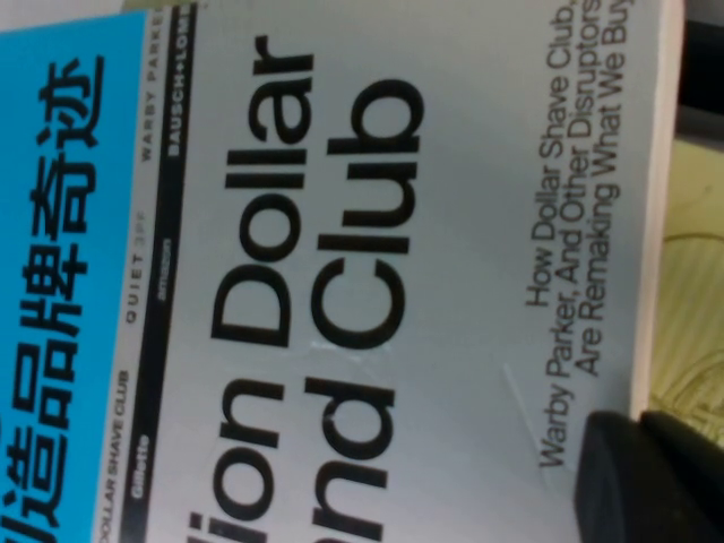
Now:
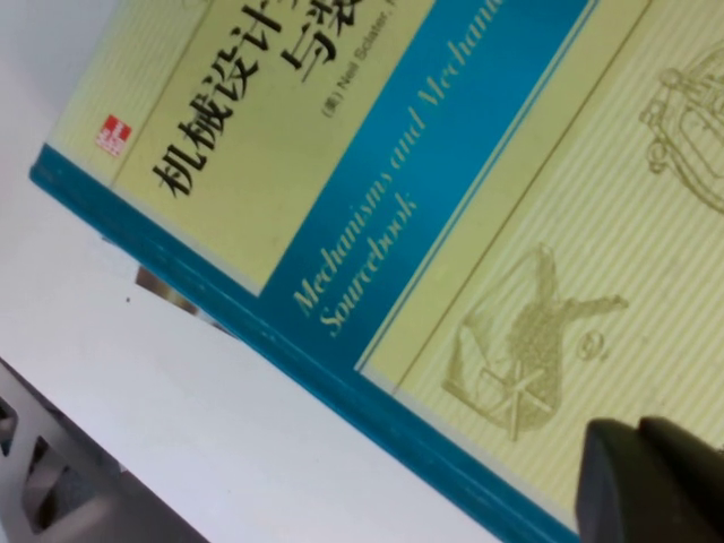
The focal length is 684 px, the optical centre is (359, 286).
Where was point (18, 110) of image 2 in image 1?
out of view
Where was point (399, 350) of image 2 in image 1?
out of view
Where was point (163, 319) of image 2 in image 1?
out of view
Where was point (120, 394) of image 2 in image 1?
out of view
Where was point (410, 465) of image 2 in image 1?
out of view
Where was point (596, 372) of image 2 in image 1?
out of view
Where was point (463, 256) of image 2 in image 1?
out of view
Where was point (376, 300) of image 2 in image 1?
out of view
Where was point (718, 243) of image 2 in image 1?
out of view
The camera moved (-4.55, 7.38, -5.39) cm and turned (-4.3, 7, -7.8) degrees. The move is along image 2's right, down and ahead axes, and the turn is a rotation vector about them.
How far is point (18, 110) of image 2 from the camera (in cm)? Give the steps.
Match in image 1: out of view, so can't triangulate
Depth ≈ 41.6 cm
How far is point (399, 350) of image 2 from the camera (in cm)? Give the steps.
Match in image 1: out of view, so can't triangulate
Depth ≈ 22.1 cm
